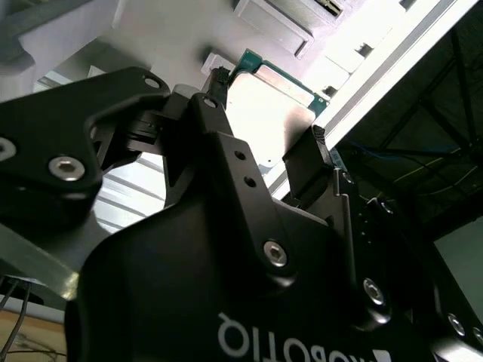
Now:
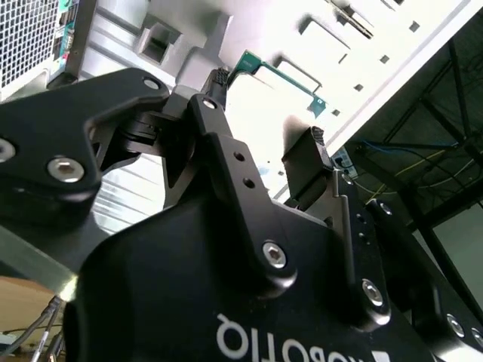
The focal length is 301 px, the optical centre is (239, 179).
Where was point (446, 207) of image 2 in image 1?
[447, 219]
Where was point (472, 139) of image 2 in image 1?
[478, 146]
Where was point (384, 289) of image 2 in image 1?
on the gripper
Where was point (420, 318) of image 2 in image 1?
on the gripper
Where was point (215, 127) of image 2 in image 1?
moved
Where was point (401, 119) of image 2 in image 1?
[399, 122]
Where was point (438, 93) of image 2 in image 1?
[440, 95]
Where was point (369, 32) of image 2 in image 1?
[337, 5]
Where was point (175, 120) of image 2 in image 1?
on the gripper
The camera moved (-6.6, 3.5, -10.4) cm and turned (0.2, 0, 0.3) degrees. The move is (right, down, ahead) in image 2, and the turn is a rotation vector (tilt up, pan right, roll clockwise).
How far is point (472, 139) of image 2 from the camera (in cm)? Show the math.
Match in image 1: (478, 146)
Lens distortion: small
Corrected for the turn = (478, 146) rotated by (-0.2, 0, -0.3) degrees = (478, 146)
Disparity in y = 146 - 139 = 7 px, too small to triangulate
Depth by eye ~ 95.8 cm
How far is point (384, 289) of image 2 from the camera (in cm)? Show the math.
Match in image 1: it moves with the camera, so can't triangulate
Depth by eye ~ 8.1 cm
